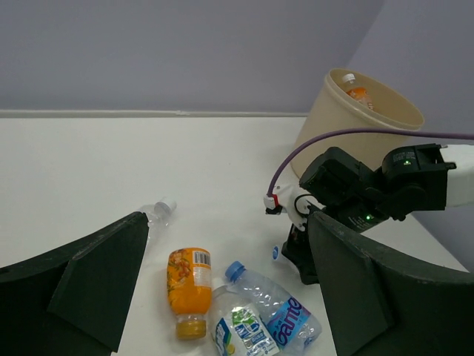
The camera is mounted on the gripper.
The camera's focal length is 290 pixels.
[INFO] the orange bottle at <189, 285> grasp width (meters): 0.060
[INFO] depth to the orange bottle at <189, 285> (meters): 0.395
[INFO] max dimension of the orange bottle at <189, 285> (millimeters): 119
